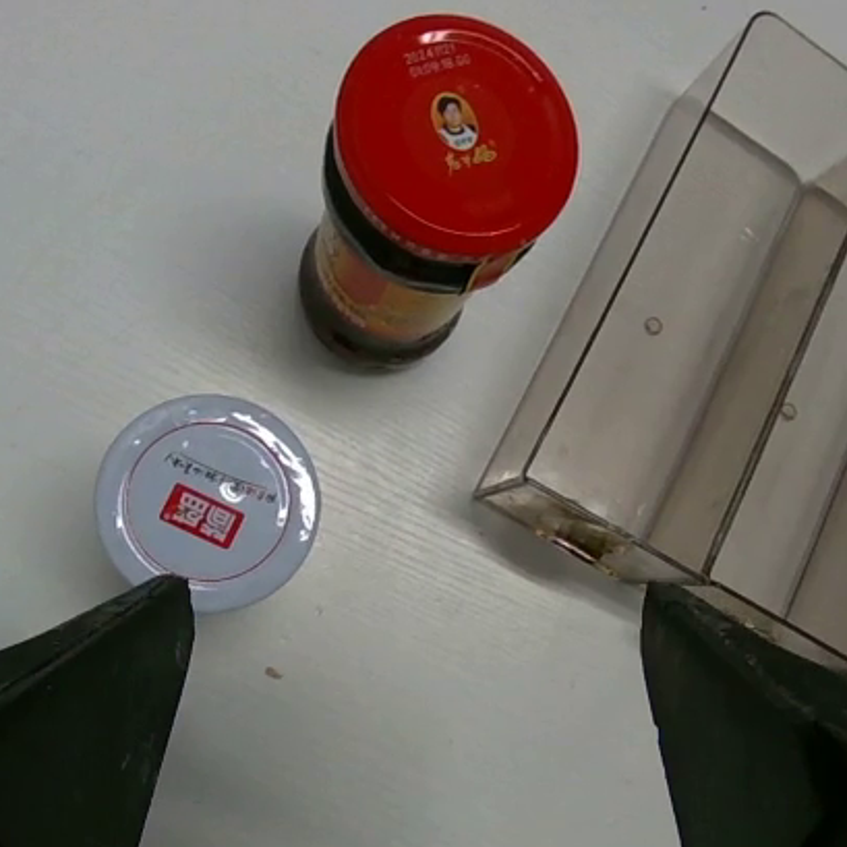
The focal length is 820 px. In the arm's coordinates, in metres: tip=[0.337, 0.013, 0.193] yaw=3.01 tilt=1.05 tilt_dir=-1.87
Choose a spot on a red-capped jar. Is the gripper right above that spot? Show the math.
Red-capped jar: at (450, 150)
Where the gripper would land: (298, 608)
Gap right in the image ≈ 0.018 m
Gap up in the image ≈ 0.115 m
Image right, in the arm's axes = (cos(yaw), sin(yaw)) = (cos(3.01), sin(3.01)) = (-0.991, 0.131)
Image up, in the arm's axes = (-sin(yaw), cos(yaw)) = (-0.131, -0.991)
Move = gap right · image right + gap up · image up = 0.018 · (-0.991, 0.131) + 0.115 · (-0.131, -0.991) = (-0.033, -0.112) m
New position = tip + move = (0.337, 0.013) + (-0.033, -0.112) = (0.304, -0.099) m
Length of the move = √((-0.033)² + (-0.112)²) = 0.117 m
Lined up (within 0.02 m)? 0.117 ≥ 0.02, so no
